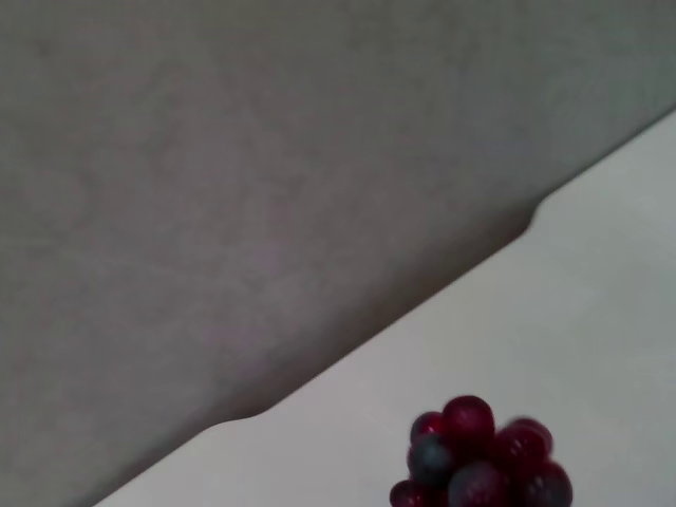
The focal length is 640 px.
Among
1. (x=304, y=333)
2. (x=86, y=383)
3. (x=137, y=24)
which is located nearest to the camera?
(x=137, y=24)

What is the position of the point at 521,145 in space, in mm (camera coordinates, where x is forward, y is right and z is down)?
(608, 179, -105)

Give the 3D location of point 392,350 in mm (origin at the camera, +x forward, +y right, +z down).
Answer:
(569, 54, 83)

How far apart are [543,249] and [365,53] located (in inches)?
10.21

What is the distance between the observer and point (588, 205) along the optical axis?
0.637 m

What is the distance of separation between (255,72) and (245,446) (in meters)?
0.302

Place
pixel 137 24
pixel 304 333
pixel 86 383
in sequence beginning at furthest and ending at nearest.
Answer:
1. pixel 304 333
2. pixel 86 383
3. pixel 137 24

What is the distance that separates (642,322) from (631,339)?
2.0cm

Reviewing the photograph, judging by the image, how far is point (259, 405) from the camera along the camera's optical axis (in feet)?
1.968

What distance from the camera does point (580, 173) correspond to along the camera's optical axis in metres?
0.680

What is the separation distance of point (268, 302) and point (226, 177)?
0.408 feet

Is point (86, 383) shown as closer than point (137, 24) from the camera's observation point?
No

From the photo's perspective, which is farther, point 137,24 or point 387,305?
point 387,305

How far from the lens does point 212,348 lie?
1.783 ft

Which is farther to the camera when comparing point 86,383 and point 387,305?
point 387,305

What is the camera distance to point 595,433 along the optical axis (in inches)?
18.26

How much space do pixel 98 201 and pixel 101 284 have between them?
65mm

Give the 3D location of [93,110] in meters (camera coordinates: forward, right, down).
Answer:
(0.412, -0.151, -0.093)

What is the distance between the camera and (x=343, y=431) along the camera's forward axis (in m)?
0.523

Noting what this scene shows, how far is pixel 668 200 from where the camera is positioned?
0.614 m

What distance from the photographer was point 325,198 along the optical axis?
527 millimetres

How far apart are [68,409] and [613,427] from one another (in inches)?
15.96

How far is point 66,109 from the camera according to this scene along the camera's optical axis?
404mm
